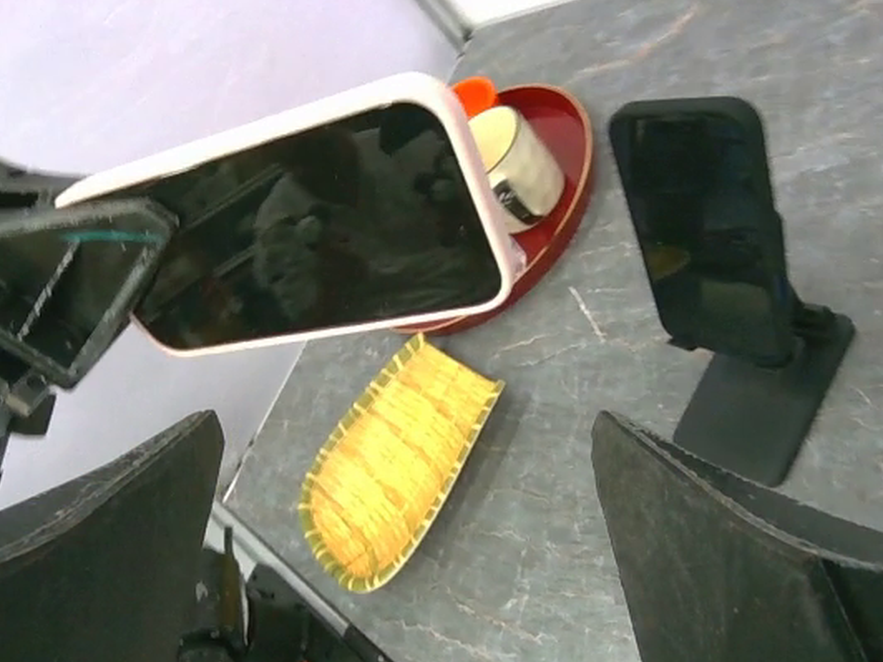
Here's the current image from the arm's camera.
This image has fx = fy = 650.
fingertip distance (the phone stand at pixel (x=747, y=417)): 32.2 cm
